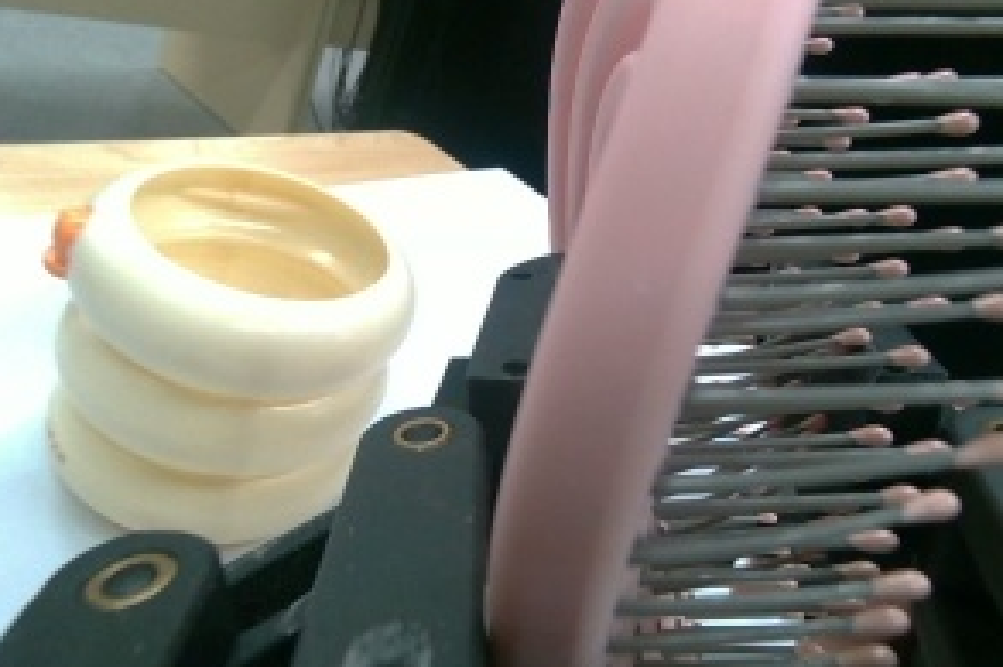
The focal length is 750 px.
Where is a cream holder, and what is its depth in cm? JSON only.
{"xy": [234, 326], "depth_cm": 20.0}
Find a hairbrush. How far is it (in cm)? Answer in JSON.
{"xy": [744, 179], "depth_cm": 4.9}
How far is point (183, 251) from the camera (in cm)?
24.6
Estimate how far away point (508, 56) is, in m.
1.351
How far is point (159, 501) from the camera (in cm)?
22.7
